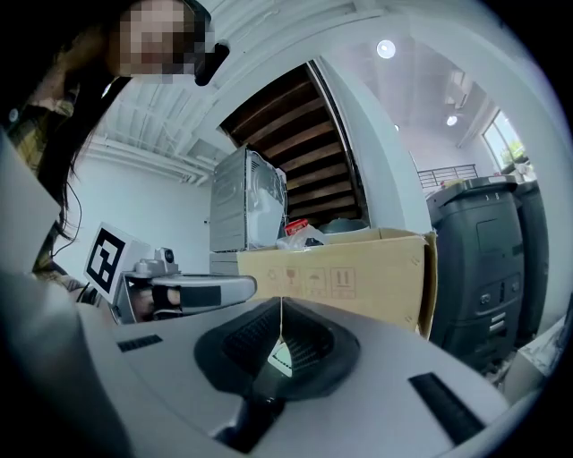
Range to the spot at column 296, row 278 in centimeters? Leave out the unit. 30.2
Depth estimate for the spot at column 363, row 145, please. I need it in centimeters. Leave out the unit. 84.0
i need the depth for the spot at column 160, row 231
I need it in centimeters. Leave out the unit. 167.4
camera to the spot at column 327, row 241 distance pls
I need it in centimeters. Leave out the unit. 60.3
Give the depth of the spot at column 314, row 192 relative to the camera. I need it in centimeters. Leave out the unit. 197.0
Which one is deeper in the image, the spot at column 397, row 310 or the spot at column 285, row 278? spot at column 285, row 278
